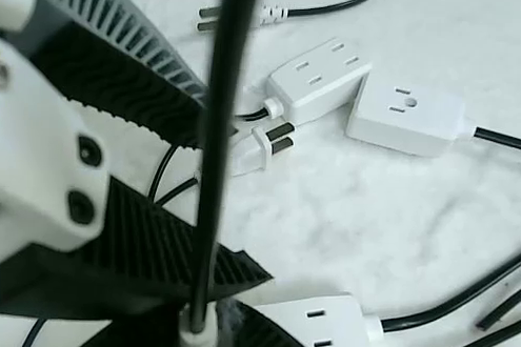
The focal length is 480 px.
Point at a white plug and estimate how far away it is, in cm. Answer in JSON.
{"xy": [329, 324], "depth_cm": 20.2}
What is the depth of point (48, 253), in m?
0.069
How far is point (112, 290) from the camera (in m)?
0.082
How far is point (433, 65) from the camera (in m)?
0.273
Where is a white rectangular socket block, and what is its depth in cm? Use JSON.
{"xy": [318, 82], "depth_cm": 23.9}
